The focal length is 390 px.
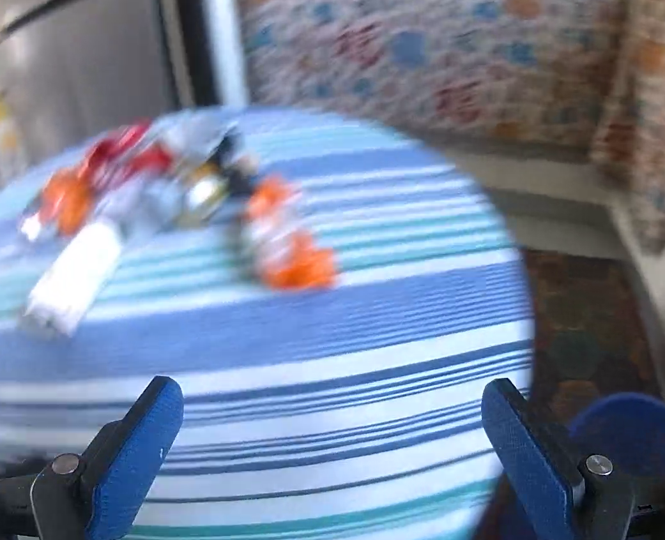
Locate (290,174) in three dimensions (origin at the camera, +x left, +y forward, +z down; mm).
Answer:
(41, 387, -96)

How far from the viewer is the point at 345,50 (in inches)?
33.06

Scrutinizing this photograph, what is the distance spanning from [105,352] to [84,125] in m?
1.242

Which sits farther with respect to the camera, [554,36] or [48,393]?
[554,36]

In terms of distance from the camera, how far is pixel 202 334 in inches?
9.33

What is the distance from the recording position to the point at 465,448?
6.91 inches

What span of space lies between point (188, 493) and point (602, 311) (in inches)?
38.11

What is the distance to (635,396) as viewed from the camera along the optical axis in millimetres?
363

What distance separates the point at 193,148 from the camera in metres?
0.297

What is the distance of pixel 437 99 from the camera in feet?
2.855

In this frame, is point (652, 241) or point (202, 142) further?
point (652, 241)

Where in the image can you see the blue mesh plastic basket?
(634,425)

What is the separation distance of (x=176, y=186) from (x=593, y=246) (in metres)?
1.124

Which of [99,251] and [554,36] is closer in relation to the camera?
[99,251]

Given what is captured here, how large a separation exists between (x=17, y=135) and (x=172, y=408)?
6.067ft

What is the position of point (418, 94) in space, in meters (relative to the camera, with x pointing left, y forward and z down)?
(-0.207, 0.876, -0.424)

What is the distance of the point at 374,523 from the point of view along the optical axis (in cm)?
15.1

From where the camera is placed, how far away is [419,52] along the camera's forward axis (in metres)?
0.802
